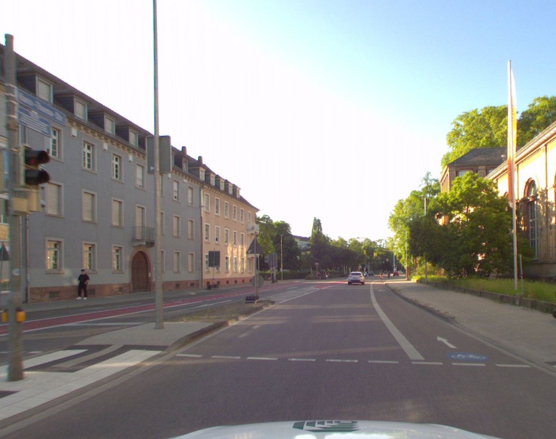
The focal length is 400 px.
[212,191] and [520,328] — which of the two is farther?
[212,191]

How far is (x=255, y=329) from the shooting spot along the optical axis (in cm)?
1020

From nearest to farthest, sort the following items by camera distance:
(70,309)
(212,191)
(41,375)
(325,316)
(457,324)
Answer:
(41,375) → (457,324) → (325,316) → (70,309) → (212,191)

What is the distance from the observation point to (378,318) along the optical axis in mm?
12566

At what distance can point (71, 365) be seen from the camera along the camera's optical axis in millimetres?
6443

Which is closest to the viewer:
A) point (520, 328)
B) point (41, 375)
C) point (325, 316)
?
point (41, 375)

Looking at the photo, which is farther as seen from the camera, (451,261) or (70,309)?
(451,261)

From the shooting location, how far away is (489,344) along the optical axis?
7872 millimetres

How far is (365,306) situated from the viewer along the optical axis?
1694 centimetres

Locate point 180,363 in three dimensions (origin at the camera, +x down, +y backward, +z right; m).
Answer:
(2.34, -6.46, -1.56)

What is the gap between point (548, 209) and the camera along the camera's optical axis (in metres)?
24.1

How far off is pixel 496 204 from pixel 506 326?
20.4m

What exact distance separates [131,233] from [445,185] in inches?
1909

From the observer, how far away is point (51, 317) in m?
16.0

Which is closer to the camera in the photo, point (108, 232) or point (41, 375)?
point (41, 375)

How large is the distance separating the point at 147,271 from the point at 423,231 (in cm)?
2278

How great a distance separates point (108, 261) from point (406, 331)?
25.2m

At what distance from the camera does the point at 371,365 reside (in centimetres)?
606

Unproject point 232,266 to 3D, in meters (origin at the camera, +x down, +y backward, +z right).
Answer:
(6.24, -52.45, -5.74)

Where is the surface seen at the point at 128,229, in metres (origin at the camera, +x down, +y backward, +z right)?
(0.90, -32.33, -11.40)

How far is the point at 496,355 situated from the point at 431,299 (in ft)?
41.9

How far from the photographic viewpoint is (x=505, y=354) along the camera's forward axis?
6816 mm

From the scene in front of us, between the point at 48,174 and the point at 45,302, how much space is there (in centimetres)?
2169
